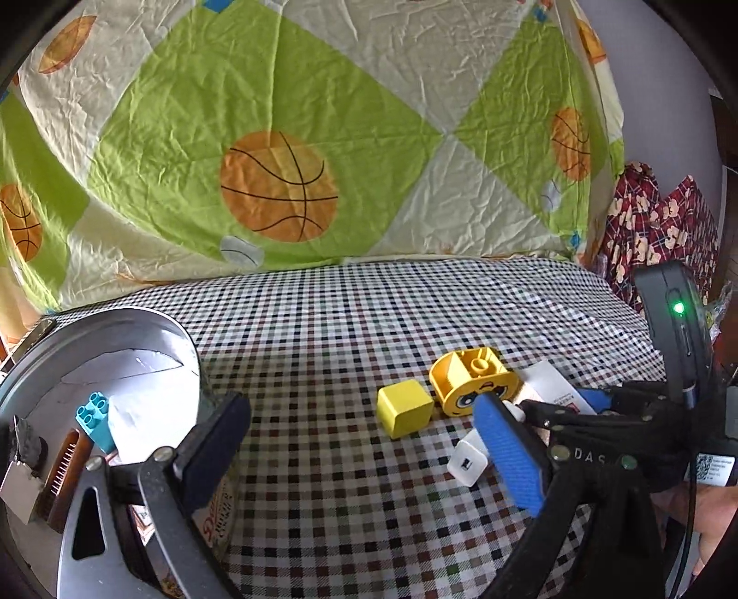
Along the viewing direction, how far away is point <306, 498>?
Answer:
138 millimetres
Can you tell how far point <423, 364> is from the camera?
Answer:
244 millimetres
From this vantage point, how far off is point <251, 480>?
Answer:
144 millimetres
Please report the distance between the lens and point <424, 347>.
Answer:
264 millimetres
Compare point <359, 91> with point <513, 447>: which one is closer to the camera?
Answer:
Point <513, 447>
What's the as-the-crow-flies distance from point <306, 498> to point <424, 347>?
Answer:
175 millimetres
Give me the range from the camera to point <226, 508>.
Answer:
113 millimetres
